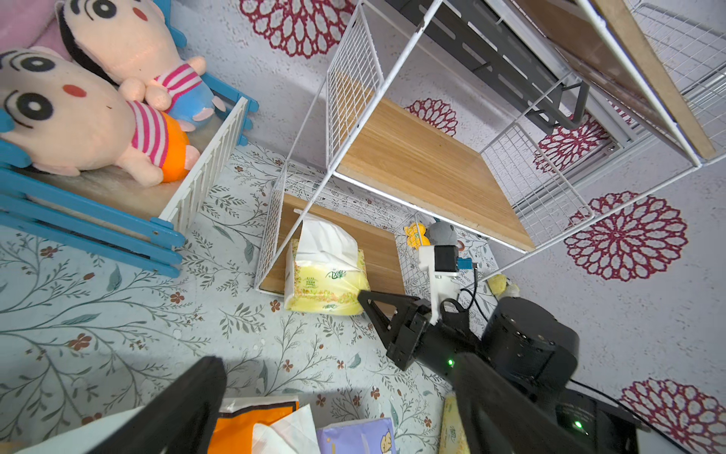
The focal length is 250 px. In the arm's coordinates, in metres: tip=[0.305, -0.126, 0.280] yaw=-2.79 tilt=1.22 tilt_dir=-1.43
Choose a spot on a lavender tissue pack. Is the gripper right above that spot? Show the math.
Lavender tissue pack: at (364, 436)
Going straight down, the gripper lands at: (229, 417)
Offset right in the picture ≈ 0.148 m
Offset up in the picture ≈ -0.011 m
Picture right, in the arm's axes = (cos(yaw), sin(yaw)) = (cos(-2.79), sin(-2.79)) = (-0.939, -0.344)
Picture up, in the arm's axes = (-sin(yaw), cos(yaw)) = (0.344, -0.939)
Move = offset right * picture right + offset up * picture up = 0.148 * (-0.939, -0.344) + (-0.011) * (0.344, -0.939) = (-0.143, -0.041) m
Target = tip + move = (0.305, -0.126) + (-0.143, -0.041) = (0.162, -0.167) m
Length of the move = sqrt((-0.143)^2 + (-0.041)^2) = 0.149 m
Lined up (within 0.02 m)? 0.149 >= 0.02, so no
